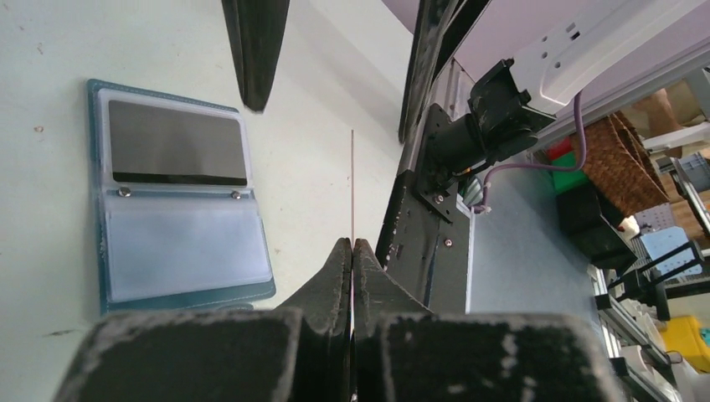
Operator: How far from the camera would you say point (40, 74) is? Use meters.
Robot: Roughly 0.217 m.
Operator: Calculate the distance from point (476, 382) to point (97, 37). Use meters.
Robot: Roughly 0.319 m.
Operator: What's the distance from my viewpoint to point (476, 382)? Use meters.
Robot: Roughly 0.030 m.
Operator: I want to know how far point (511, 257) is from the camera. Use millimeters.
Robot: Roughly 525 mm.
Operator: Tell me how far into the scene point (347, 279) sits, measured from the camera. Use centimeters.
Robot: Roughly 9.9 cm.
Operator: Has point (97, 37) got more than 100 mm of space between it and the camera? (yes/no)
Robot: Yes.
